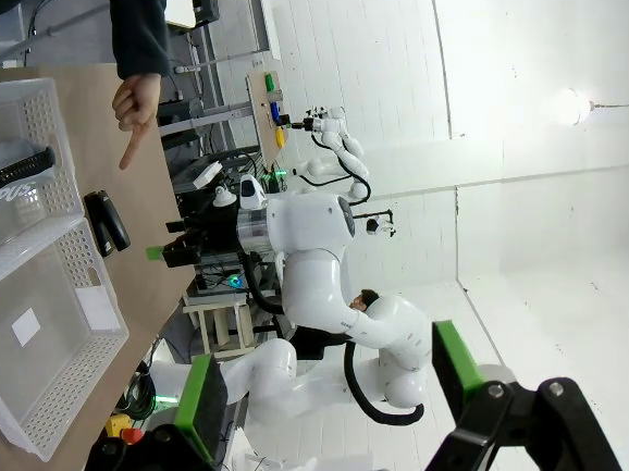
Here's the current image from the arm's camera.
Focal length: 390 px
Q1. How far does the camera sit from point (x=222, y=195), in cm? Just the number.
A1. 60.9

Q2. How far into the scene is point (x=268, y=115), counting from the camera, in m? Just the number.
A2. 2.605

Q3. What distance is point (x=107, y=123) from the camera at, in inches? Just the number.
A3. 27.8

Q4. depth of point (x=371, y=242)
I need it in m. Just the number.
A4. 4.989

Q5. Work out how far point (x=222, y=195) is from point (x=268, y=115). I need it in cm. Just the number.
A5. 214.1

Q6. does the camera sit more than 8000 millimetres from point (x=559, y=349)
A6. no

